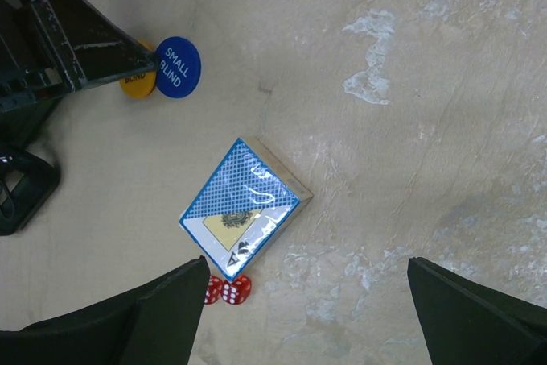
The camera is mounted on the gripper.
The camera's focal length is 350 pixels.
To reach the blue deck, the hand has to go left.
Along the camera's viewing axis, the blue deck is 0.253 m out.
